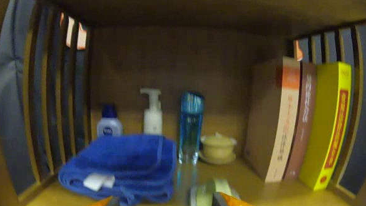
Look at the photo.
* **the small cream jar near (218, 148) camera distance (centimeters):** 44.1
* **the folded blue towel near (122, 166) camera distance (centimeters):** 29.5
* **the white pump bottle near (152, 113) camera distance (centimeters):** 46.9
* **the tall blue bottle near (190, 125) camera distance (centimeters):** 45.8
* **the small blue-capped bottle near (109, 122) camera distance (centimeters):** 45.5
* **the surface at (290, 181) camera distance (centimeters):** 36.2
